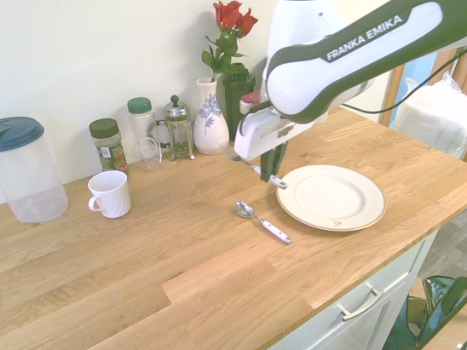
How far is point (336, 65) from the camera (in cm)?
37.1
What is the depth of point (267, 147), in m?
0.609
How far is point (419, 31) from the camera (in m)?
0.311
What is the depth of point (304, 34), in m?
0.478
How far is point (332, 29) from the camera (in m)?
0.460
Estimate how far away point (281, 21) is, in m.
0.481
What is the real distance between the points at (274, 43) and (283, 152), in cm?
22.7
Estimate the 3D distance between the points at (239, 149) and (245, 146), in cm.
1.9
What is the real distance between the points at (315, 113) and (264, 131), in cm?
16.8
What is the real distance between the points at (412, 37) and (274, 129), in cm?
30.2
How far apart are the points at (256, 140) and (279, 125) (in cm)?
6.1
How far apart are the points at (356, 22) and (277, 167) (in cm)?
37.4
